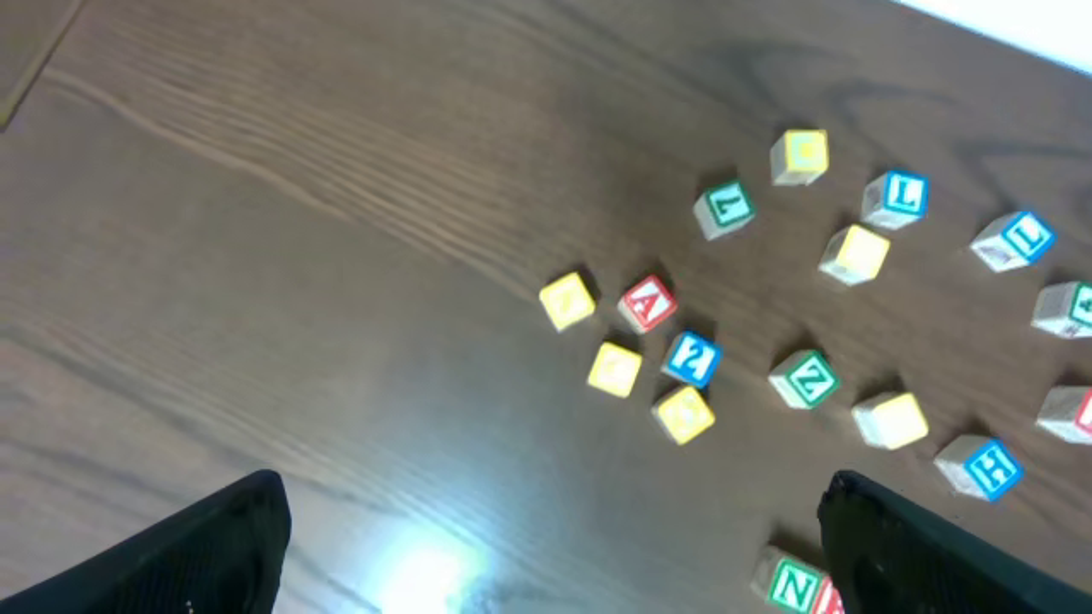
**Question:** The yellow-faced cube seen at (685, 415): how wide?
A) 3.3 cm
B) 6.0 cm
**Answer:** A) 3.3 cm

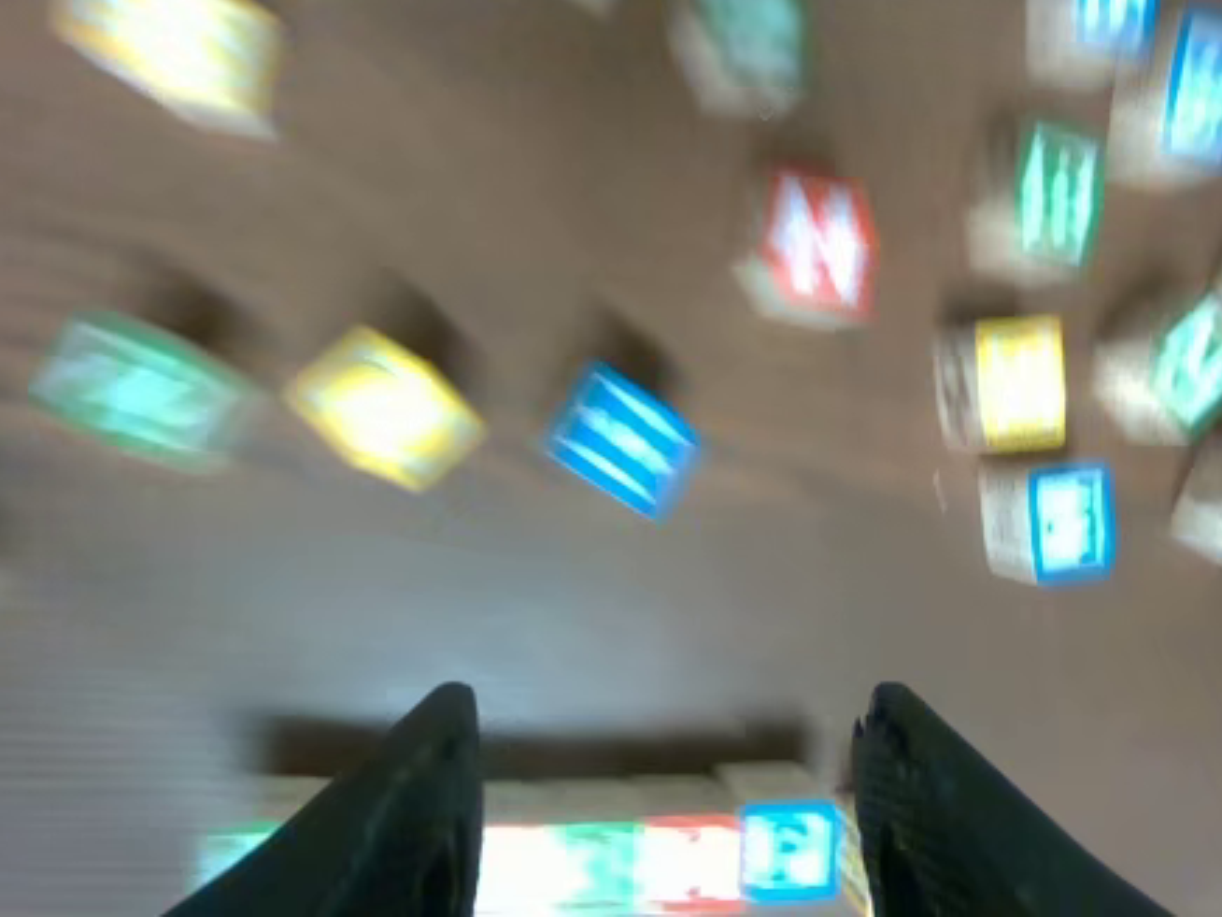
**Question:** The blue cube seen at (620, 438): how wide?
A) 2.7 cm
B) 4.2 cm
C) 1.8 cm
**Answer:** B) 4.2 cm

